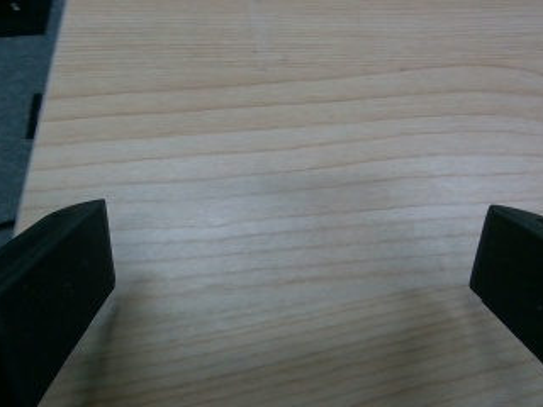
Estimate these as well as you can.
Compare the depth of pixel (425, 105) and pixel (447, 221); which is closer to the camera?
pixel (447, 221)

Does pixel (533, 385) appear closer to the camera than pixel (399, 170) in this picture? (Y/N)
Y

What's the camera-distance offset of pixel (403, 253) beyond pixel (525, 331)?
34mm

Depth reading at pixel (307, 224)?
114mm

